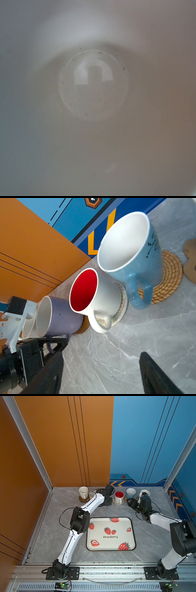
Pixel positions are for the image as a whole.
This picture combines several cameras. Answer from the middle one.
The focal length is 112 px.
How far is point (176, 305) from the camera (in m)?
0.179
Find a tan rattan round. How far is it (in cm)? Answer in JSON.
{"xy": [169, 275], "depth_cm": 19.7}
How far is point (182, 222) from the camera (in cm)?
21.6
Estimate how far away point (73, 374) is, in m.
0.282
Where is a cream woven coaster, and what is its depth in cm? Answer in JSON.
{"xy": [121, 308], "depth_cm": 24.0}
